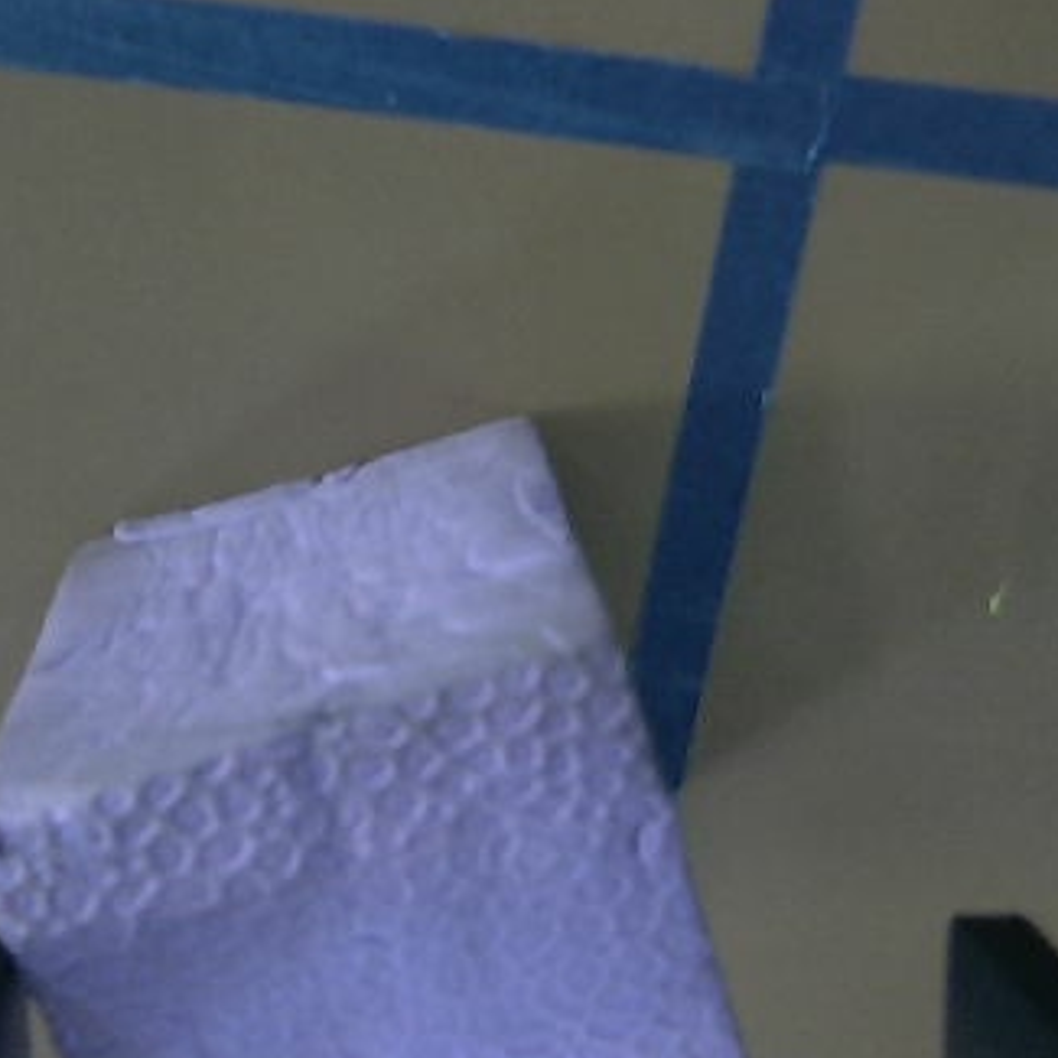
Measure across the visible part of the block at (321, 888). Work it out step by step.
Real size ≈ 5.7 cm
Edges: (25, 972), (661, 792)
Size in the image = sqrt((661 - 25)^2 + (972 - 792)^2) = 661 px
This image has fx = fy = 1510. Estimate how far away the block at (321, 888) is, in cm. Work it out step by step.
Distance from the camera = focal length * real size / size in the image = 1510 * 5.7 / 661 = 13.0 cm
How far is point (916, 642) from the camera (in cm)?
18.8
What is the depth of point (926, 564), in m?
0.185
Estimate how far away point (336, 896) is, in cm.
12.8
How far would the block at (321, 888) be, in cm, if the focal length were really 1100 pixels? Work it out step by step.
Distance from the camera = focal length * real size / size in the image = 1100 * 5.7 / 661 = 9.5 cm
